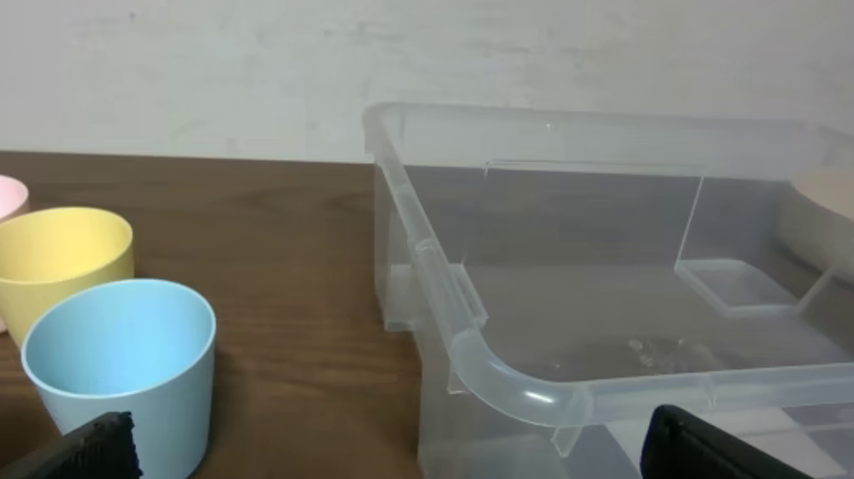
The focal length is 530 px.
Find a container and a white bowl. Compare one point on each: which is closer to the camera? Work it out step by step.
Container: pixel (602, 291), depth: about 43.2 cm
White bowl: pixel (840, 200), depth: about 39.3 cm
Compare the depths: 39.3 < 43.2
Answer: white bowl
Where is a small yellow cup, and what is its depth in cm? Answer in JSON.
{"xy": [51, 254], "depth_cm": 31.3}
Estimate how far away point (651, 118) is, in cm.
41.5
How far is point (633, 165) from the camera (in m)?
0.437
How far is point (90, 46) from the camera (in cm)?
52.0
